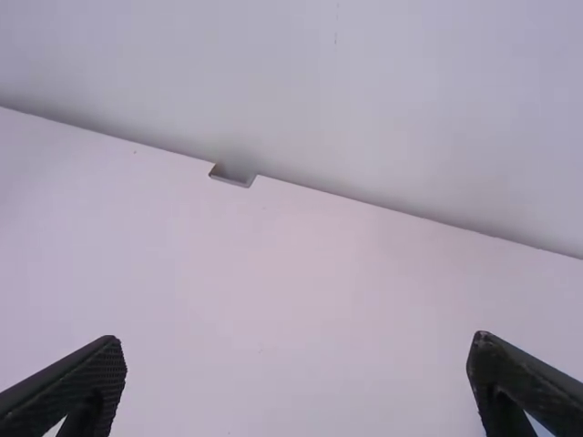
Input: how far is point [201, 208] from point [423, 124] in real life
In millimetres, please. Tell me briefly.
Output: Best guess: 294 mm.
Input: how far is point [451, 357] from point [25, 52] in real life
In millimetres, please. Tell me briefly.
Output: Best guess: 695 mm.
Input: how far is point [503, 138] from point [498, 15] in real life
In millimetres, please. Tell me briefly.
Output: Best guess: 131 mm.
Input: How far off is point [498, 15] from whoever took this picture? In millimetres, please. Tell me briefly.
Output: 315 mm or so.
